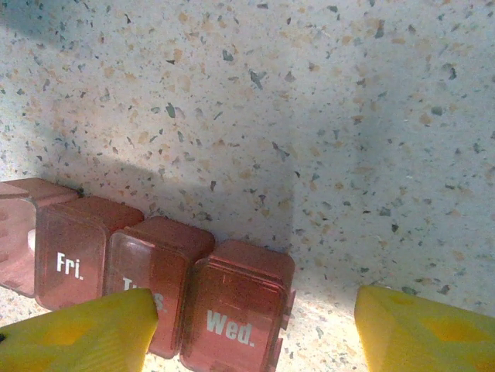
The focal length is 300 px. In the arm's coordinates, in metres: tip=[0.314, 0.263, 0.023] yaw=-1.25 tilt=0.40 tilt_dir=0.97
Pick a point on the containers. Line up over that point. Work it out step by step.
Containers: pixel (84, 256)
Where the gripper would land: (253, 301)
Offset right in the image ~ -0.055 m
Offset up in the image ~ 0.013 m
Image right, in the arm's axes = (cos(yaw), sin(yaw)) = (cos(-1.25), sin(-1.25)) = (0.315, -0.949)
Image up, in the arm's axes = (-sin(yaw), cos(yaw)) = (0.949, 0.315)
Move = offset right * image right + offset up * image up = -0.055 * (0.315, -0.949) + 0.013 * (0.949, 0.315) = (-0.005, 0.056) m
Target = tip + move = (0.314, 0.263) + (-0.005, 0.056) = (0.309, 0.319) m
Distance to move = sqrt((-0.005)**2 + 0.056**2) = 0.056 m
Lined up already (within 0.02 m)? 0.056 >= 0.02, so no
